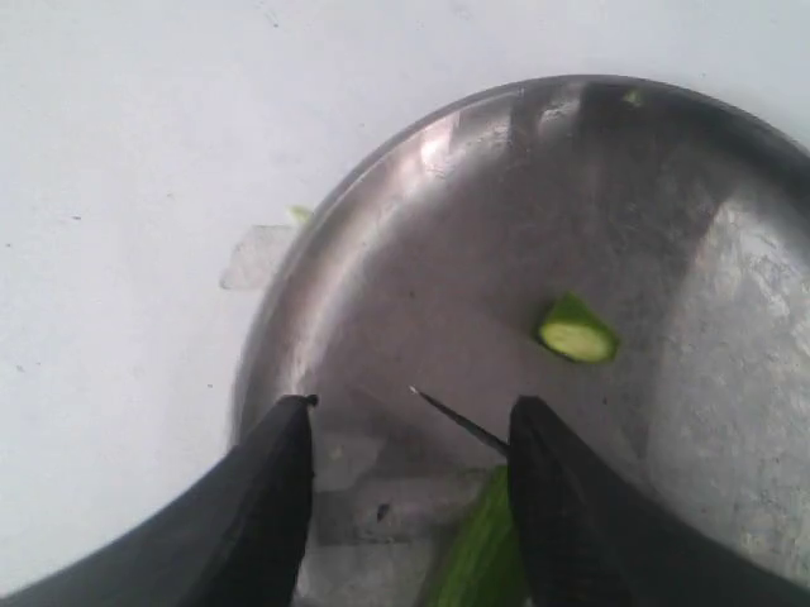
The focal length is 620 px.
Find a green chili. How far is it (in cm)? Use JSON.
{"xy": [487, 557], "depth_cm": 16.7}
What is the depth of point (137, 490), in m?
0.172
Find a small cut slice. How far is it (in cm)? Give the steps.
Location: (576, 333)
Opposite edges: (546, 311), (612, 358)
Size in pixels = √((612 - 546)² + (358 - 311)²) = 81 px
Actual size ≈ 2.4 cm
Depth = focal length · actual size / size in pixels = 620 · 2.4 / 81 = 18.4 cm
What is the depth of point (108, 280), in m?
0.181
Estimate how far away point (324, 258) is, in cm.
19.1
